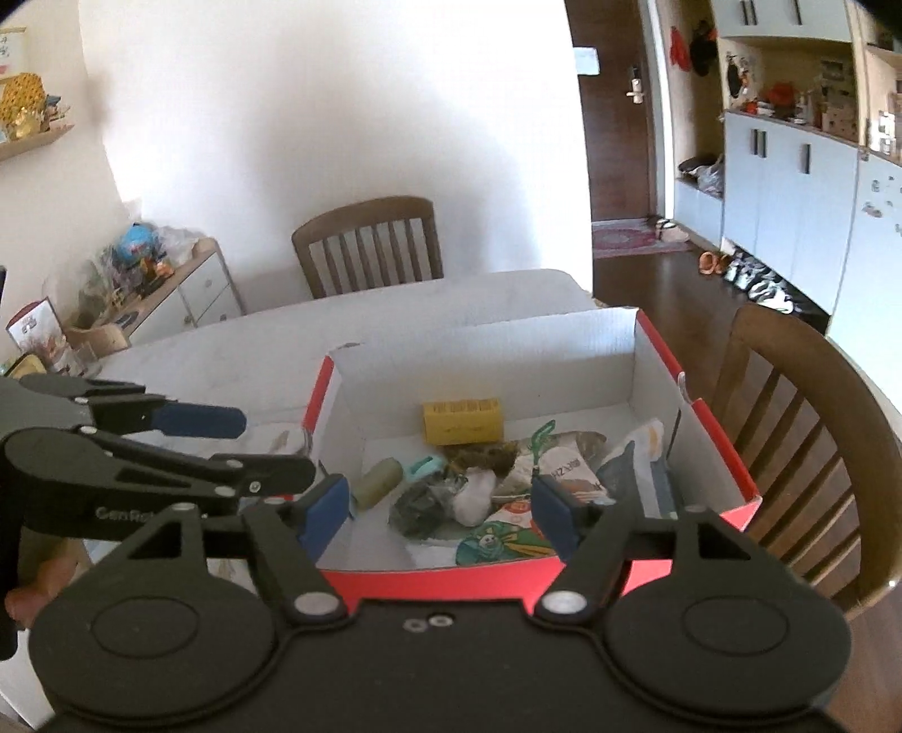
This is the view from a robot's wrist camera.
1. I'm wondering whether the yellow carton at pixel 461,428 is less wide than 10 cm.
Yes.
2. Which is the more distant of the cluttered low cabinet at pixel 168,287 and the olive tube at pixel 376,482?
The cluttered low cabinet, by depth.
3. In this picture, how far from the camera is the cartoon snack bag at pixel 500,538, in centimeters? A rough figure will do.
Maybe 24 cm.
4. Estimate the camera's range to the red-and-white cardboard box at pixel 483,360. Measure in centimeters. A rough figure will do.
The red-and-white cardboard box at pixel 483,360 sits about 37 cm away.
